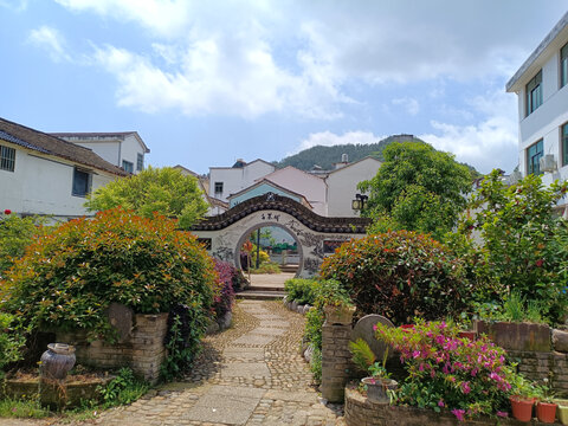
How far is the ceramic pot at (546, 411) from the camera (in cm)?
349.5
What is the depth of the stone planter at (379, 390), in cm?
377.7
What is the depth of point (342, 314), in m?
4.566
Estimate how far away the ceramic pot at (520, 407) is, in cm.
352.7
